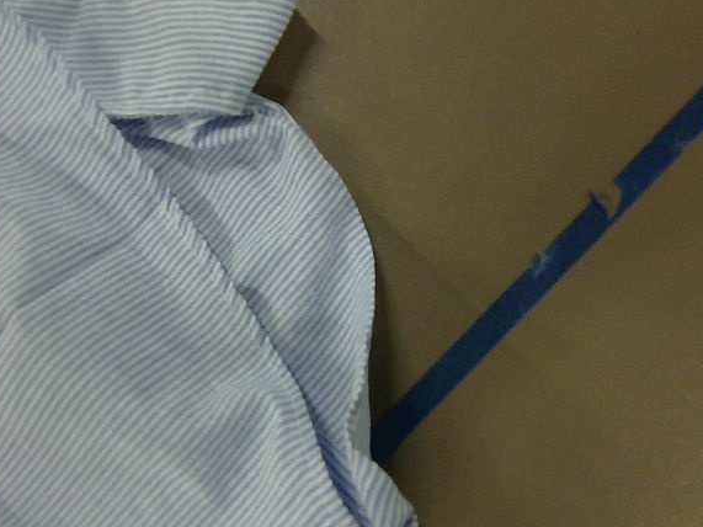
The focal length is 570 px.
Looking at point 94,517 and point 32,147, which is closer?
point 94,517

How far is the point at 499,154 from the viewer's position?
0.628 feet

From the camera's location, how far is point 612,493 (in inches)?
7.04

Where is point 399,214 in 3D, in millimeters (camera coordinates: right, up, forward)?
(16, 16, 192)

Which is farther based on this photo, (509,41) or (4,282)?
(509,41)

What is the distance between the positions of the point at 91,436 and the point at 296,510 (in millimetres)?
65

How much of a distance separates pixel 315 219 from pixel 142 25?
0.089 meters

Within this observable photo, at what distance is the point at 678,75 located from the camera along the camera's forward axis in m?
0.190

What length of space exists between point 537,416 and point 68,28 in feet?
0.667

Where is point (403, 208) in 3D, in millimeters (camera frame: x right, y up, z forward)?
(17, 18, 192)

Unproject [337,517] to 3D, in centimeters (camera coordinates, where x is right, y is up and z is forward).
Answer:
(-0.4, -6.9, 15.4)

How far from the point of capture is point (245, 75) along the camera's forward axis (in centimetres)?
18.3

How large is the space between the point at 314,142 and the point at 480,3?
0.243 ft

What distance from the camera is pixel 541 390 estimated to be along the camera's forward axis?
18.3cm

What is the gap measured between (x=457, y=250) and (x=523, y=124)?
1.88 inches

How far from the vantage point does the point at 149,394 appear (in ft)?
0.555

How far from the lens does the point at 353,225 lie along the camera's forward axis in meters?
0.185

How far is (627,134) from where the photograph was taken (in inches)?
7.45

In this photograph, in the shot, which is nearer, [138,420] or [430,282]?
[138,420]

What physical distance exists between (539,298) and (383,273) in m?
0.051

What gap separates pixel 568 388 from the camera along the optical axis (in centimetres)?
18.3
